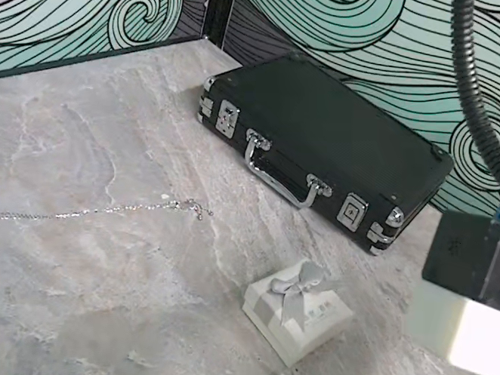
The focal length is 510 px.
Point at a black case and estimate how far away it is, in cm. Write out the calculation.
Pixel: (350, 164)
Edge pixels: (217, 75), (418, 210)
Span in the image = sqrt((418 - 217)^2 + (210 - 75)^2) = 242 px
Real span: about 29.1 cm
Distance = focal length * real span / span in the image = 510 * 29.1 / 242 = 61.3 cm
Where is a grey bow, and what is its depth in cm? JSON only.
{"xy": [310, 281], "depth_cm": 47.1}
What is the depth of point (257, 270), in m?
0.52
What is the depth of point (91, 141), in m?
0.57
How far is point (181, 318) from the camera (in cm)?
45.3
